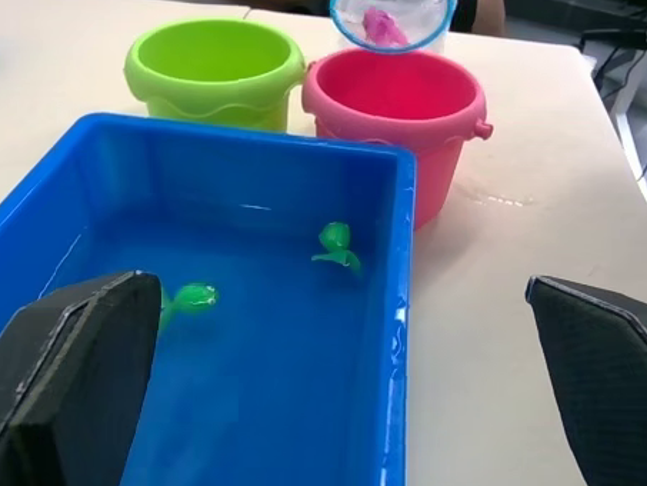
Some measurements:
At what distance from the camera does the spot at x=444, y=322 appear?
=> about 30.7cm
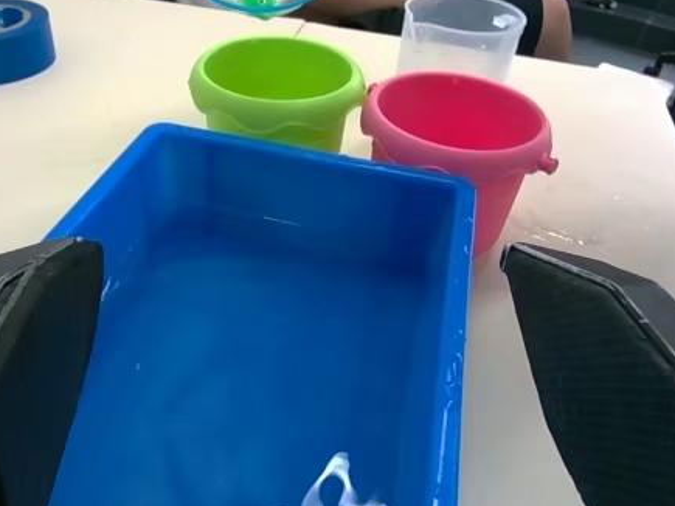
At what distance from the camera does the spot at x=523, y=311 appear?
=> about 9.5cm
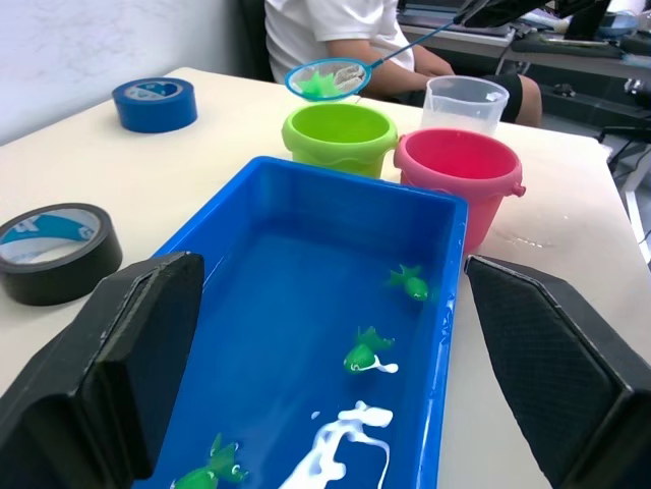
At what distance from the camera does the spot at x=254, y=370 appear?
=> about 25.0cm
